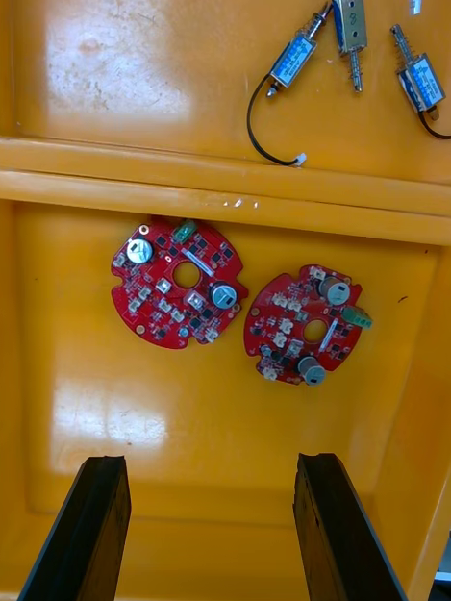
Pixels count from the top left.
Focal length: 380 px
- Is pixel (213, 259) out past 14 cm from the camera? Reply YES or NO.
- YES
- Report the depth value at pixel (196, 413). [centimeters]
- It's roughly 30.4 cm from the lens.
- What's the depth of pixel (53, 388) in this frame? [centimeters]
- Close to 29.3 cm.
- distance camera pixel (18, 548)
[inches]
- That's 11.9 in.
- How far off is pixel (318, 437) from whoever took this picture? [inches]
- Roughly 12.5 in.
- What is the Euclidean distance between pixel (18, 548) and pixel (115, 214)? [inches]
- Somewhere around 10.9 in.
